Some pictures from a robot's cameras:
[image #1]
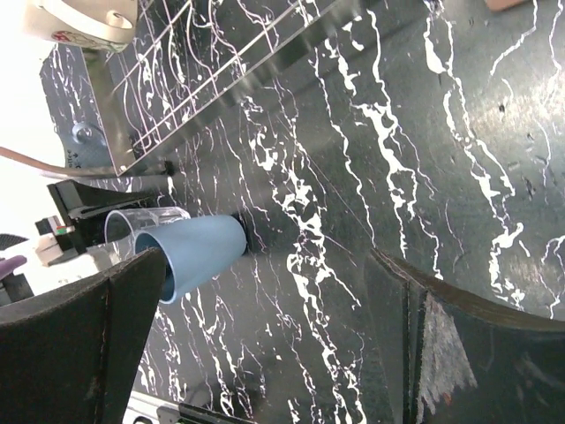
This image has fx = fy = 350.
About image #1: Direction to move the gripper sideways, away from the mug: right.
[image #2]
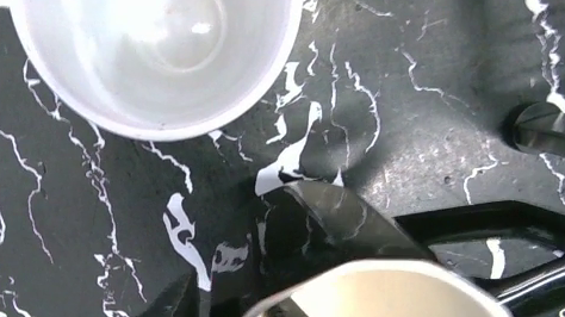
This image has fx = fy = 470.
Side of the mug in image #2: right.
